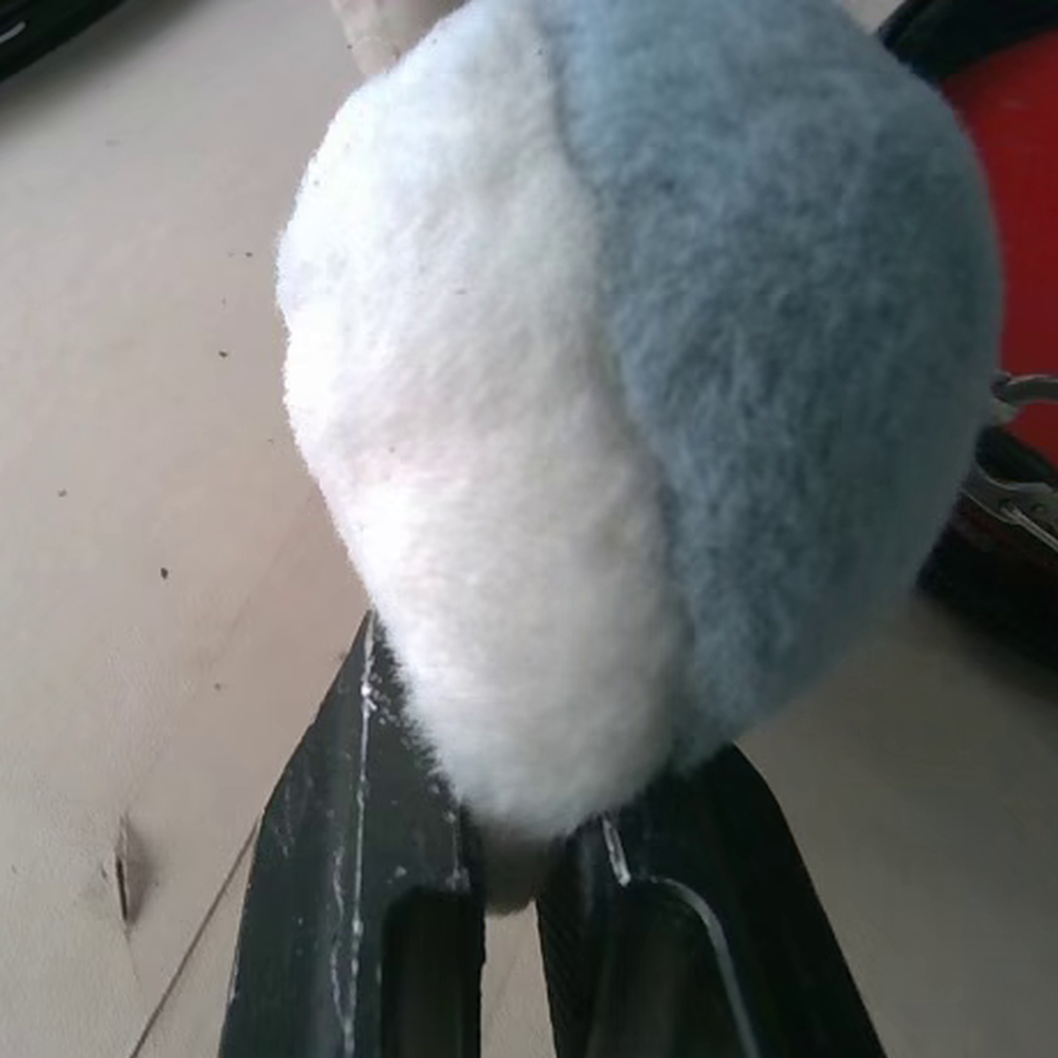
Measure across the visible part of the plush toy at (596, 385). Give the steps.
Actual size ~ 4.7 cm
Edge pixels: (325, 497), (993, 223)
Size in pixels = sqrt((993 - 325)**2 + (497 - 223)**2) = 722 px
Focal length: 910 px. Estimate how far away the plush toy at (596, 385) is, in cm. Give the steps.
Distance = focal length * actual size / size in pixels = 910 * 4.7 / 722 = 5.9 cm
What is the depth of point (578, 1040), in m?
0.069
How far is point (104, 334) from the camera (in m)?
0.168
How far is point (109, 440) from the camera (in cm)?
15.5
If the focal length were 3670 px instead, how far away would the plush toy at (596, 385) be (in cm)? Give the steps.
Distance = focal length * actual size / size in pixels = 3670 * 4.7 / 722 = 23.9 cm
